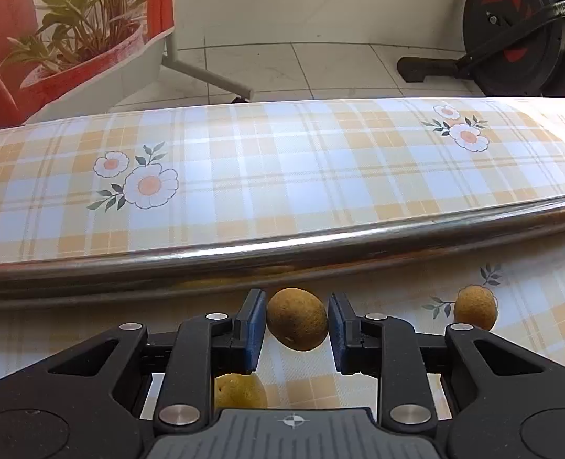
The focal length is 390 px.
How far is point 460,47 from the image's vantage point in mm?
1312

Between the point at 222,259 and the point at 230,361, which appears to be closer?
the point at 230,361

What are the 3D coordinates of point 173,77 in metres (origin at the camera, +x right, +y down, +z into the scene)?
(-0.324, -0.440, 1.057)

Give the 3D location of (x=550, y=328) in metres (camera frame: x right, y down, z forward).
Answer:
(0.179, 0.070, 0.213)

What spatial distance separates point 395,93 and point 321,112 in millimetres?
960

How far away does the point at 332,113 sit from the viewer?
1.039 ft

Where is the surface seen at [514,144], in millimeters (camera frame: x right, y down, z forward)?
(218, -77, 316)

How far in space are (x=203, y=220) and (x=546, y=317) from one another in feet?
0.783

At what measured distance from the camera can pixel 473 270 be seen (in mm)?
236

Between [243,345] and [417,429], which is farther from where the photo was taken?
[243,345]

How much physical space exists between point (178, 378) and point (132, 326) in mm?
28

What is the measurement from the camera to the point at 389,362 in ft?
0.265

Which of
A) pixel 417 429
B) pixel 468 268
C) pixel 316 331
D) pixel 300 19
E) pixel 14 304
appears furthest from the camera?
pixel 300 19

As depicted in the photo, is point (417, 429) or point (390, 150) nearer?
point (417, 429)

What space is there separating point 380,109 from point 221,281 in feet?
0.718

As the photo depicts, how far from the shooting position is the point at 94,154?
0.268 m

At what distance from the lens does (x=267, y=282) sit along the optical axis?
8.11 inches

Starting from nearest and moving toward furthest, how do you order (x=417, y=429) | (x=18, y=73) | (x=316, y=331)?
(x=417, y=429) < (x=316, y=331) < (x=18, y=73)

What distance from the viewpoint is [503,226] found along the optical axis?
0.747 feet

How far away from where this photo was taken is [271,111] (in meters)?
0.313

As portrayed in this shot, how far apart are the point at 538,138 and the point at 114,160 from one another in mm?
389

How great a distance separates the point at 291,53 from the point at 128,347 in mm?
1291

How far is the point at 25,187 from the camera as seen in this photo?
0.798 ft
